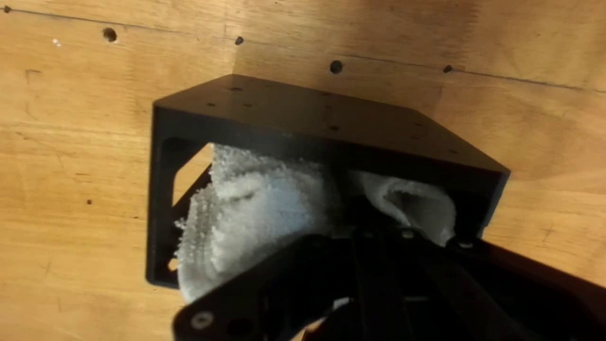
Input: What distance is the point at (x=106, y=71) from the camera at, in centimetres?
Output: 25.1 cm.
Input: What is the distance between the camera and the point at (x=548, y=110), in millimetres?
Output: 251 mm.
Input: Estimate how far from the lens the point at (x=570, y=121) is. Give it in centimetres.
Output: 25.4 cm.
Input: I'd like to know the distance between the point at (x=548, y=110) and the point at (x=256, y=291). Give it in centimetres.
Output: 25.8 cm.
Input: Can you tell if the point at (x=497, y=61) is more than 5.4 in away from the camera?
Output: Yes.
